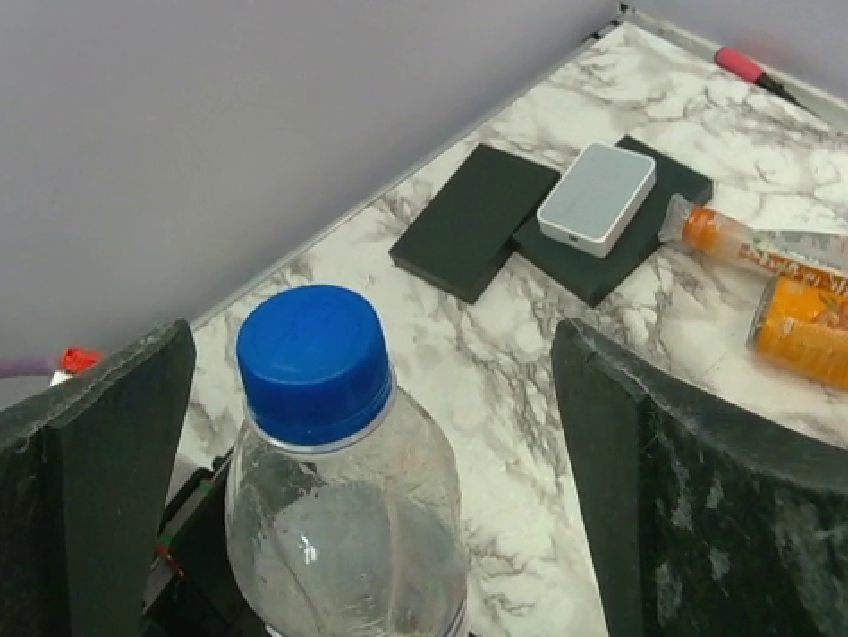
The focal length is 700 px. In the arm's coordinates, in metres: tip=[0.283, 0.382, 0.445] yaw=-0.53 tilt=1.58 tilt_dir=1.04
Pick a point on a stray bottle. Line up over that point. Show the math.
Stray bottle: at (342, 501)
Where the gripper would land: (369, 335)
Offset right in the picture ≈ -0.017 m
Offset up in the picture ≈ -0.022 m
Picture right, in the arm's axes = (cos(yaw), sin(yaw)) = (cos(-0.53), sin(-0.53)) = (0.863, -0.506)
Picture up, in the arm's axes = (-sin(yaw), cos(yaw)) = (0.506, 0.863)
Move = offset right · picture right + offset up · picture up = -0.017 · (0.863, -0.506) + (-0.022) · (0.506, 0.863) = (-0.026, -0.010) m
Goal = tip + move = (0.283, 0.382) + (-0.026, -0.010) = (0.257, 0.372) m
Distance to move = √((-0.026)² + (-0.010)²) = 0.028 m
Lined up before moving (within 0.02 m)? 0.028 ≥ 0.02, so no
